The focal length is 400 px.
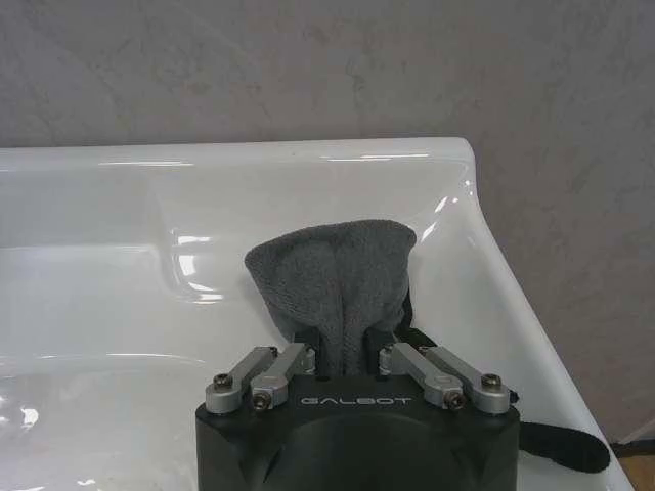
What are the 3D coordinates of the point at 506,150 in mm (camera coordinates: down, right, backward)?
(-74, 141, -300)

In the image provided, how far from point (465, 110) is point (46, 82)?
26.6cm

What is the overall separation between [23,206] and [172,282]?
4.38 inches

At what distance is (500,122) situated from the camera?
0.281 m

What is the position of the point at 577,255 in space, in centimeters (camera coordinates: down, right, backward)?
(0.8, 26.2, -39.9)

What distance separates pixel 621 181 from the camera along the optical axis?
1.087 ft

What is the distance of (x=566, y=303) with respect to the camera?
45.9 centimetres

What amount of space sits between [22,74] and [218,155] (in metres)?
0.119

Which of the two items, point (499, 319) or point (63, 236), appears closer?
point (499, 319)

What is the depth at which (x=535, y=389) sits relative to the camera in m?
0.189

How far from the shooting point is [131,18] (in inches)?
8.45

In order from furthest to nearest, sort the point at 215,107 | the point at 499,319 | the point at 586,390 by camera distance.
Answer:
the point at 586,390 → the point at 215,107 → the point at 499,319

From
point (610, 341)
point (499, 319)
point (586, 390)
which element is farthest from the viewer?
point (586, 390)

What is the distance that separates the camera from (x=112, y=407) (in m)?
0.234

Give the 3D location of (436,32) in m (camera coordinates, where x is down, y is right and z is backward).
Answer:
(-0.129, 0.069, -0.234)

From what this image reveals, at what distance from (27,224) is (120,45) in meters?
0.143

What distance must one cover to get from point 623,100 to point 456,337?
21.4 cm

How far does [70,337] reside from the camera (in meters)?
0.246

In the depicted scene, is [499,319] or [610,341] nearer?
[499,319]

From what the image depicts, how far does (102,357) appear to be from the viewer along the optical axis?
0.239 metres

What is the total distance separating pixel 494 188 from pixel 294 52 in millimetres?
197

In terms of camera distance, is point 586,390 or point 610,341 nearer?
point 610,341

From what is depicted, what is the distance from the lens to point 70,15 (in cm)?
21.1
